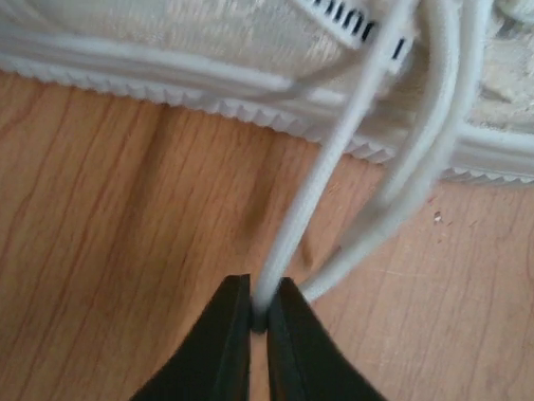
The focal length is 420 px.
Is the shoe at pixel column 413, row 31 less than 11cm from the gripper's fingertips? Return a boolean. Answer: True
